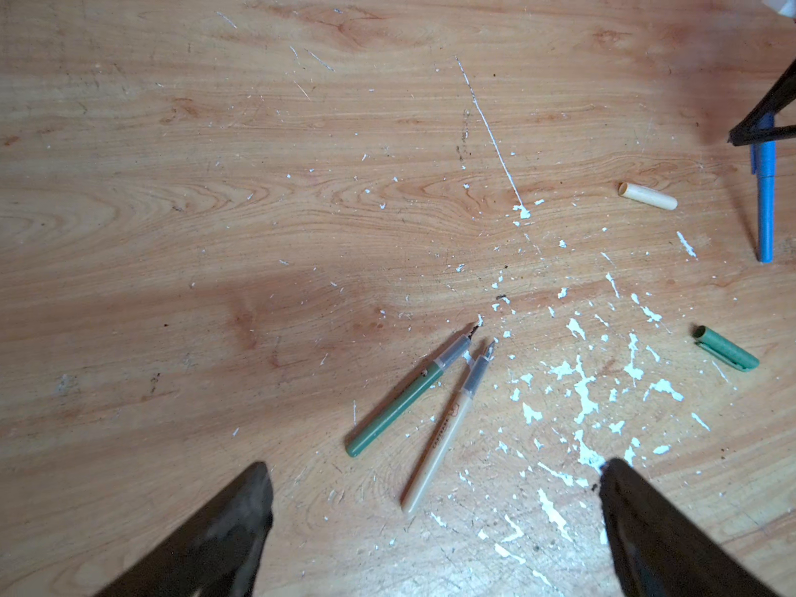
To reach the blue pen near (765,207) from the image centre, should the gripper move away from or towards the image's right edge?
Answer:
towards
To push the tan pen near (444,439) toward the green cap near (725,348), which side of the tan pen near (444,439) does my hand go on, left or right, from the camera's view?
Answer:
left
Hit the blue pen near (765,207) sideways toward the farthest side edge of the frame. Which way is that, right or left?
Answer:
left
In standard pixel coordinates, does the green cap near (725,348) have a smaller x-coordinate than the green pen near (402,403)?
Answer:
no
